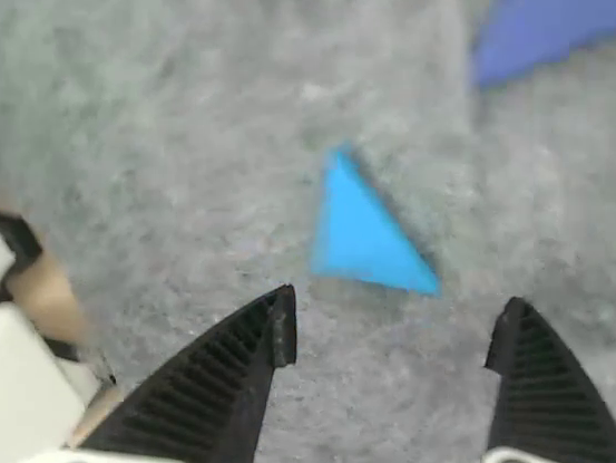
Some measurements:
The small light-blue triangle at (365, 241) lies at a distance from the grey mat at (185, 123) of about 6 centimetres.
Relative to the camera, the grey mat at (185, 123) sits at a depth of 13 centimetres.
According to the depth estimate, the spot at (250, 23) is 12 centimetres from the camera.
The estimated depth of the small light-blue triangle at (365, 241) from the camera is 14 centimetres.
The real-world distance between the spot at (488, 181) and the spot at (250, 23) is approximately 7 centimetres.
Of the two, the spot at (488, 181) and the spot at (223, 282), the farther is the spot at (223, 282).
